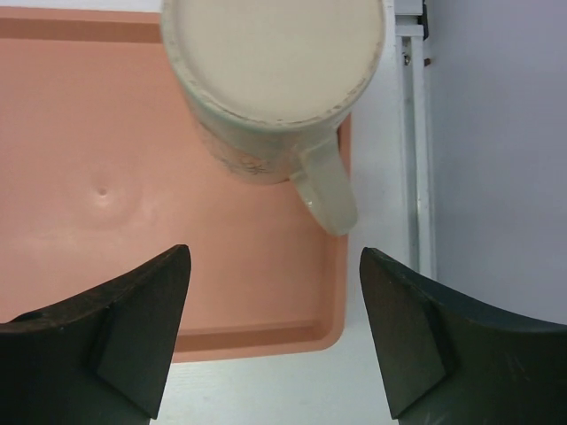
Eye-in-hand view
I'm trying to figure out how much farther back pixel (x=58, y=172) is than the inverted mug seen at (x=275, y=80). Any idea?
around 129 mm
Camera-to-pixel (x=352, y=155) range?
around 273 mm
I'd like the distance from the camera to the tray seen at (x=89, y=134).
around 242 mm
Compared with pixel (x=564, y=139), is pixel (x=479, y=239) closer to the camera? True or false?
false
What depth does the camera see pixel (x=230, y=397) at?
around 268 mm
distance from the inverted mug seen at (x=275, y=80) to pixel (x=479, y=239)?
around 230 mm
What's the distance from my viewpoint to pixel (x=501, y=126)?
around 242 mm
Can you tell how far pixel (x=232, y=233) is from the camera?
around 252 mm
